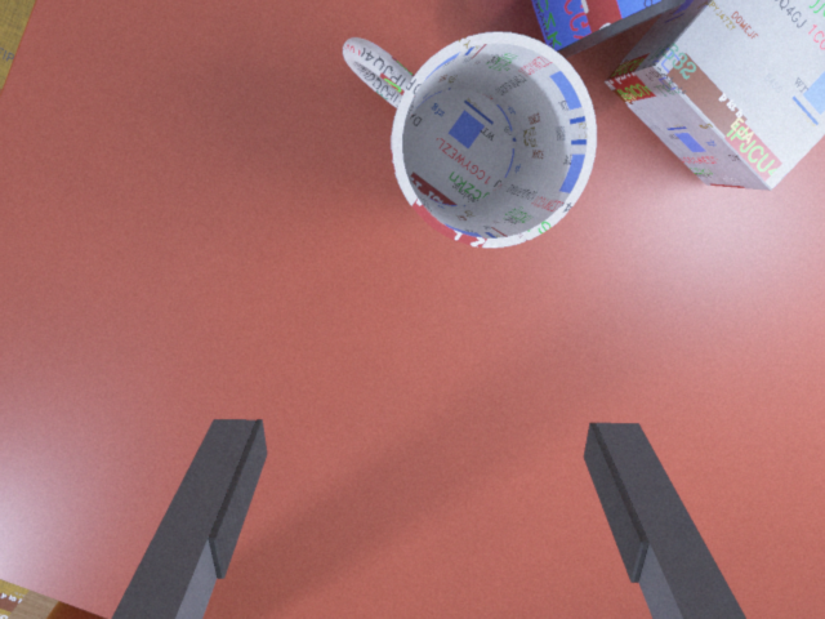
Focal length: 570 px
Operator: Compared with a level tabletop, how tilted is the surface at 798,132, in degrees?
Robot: about 0°
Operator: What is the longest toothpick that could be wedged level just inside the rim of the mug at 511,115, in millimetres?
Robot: about 79 mm
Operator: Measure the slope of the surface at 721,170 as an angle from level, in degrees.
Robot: about 90°
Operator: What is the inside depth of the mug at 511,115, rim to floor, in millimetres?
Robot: about 111 mm
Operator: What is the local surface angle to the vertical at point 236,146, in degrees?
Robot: about 90°
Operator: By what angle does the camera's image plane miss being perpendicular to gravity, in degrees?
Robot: about 16°
